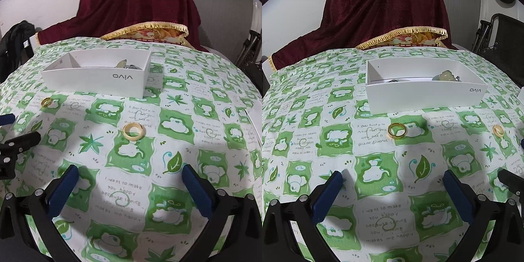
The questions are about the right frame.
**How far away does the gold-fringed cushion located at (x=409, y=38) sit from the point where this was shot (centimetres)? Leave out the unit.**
38.5

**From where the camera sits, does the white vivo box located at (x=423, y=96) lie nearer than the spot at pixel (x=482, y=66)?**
Yes

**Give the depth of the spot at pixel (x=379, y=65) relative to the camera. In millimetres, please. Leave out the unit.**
196

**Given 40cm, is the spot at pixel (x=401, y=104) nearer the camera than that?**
Yes

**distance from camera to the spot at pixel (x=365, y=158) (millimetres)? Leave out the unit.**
122

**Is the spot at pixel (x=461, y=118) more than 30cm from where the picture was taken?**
No

